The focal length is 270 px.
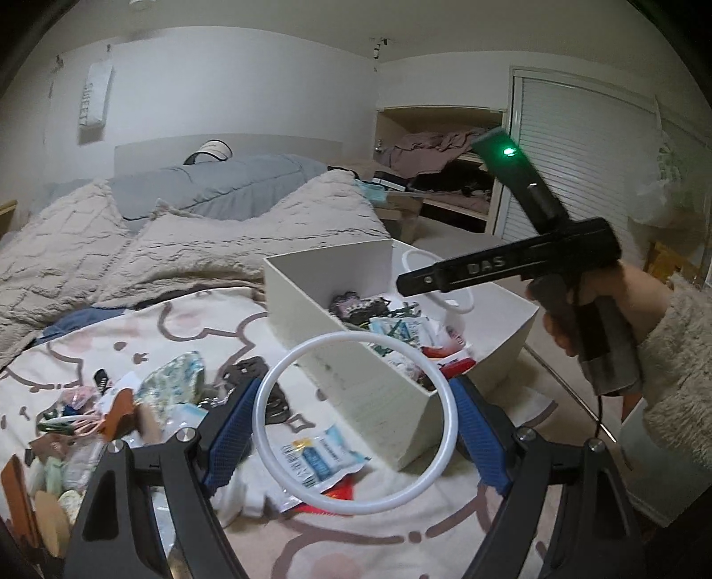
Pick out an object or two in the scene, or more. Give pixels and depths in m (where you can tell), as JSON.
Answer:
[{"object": "white container", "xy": [329, 267], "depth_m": 0.445}, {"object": "beige quilt", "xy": [111, 232]}, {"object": "blue-and-white sachet", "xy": [321, 454], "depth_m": 0.219}]

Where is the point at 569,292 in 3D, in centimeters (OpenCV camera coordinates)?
(12.0, -0.6, 11.7)

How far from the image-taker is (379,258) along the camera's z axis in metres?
0.501

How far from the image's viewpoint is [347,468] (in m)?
0.209

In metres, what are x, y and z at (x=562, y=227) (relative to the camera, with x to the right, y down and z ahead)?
(0.112, -0.041, 0.110)

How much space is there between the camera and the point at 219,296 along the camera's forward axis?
428 millimetres

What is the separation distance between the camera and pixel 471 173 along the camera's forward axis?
113.1cm

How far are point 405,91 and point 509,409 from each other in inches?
59.56

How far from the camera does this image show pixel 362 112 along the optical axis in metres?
1.270

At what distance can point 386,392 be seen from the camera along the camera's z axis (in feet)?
0.680

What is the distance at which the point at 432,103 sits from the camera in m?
1.031

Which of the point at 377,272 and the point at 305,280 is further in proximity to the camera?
the point at 377,272

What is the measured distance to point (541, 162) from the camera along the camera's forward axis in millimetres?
780

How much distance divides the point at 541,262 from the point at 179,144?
122.2cm

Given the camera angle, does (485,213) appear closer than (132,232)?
No

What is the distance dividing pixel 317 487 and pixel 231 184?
85.7 centimetres

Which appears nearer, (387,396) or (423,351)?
(387,396)

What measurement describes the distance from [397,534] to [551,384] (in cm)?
32.6
